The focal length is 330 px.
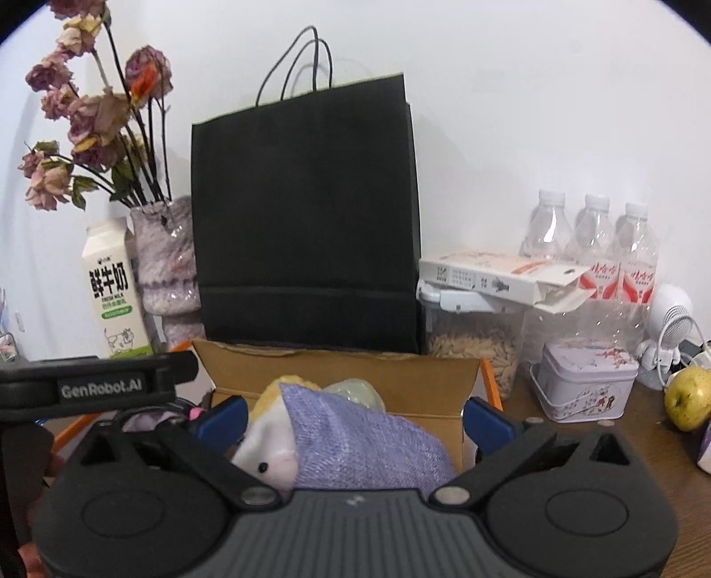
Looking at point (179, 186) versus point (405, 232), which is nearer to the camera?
point (405, 232)

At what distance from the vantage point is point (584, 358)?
0.276 meters

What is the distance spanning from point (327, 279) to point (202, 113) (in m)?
0.352

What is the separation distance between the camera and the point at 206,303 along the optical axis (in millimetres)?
366

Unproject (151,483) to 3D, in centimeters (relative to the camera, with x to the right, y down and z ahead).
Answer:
(-4.2, 3.3, 5.2)

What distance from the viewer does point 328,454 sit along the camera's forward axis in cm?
14.2

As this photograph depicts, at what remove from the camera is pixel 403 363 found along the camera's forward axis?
30.1 cm

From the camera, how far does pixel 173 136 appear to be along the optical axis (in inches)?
16.34

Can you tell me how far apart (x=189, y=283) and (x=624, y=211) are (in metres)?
0.560

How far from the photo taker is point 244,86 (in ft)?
1.186

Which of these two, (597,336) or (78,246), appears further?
(78,246)

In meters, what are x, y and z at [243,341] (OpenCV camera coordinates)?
(-0.130, 0.024, 0.366)

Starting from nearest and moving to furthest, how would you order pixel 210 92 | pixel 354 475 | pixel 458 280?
1. pixel 354 475
2. pixel 458 280
3. pixel 210 92

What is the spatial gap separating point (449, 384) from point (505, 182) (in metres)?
0.244

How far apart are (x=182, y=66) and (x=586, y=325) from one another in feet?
2.291

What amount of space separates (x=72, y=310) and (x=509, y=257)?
3.298ft

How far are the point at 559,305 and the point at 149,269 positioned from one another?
1.473 feet

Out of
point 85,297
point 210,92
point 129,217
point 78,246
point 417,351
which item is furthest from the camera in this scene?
point 85,297

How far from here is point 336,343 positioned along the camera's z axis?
0.337 meters

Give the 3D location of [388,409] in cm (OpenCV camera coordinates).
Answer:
(3.2, 8.8, 32.3)

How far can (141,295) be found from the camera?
0.385m

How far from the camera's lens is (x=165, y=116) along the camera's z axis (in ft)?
1.318

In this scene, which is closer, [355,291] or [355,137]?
[355,137]
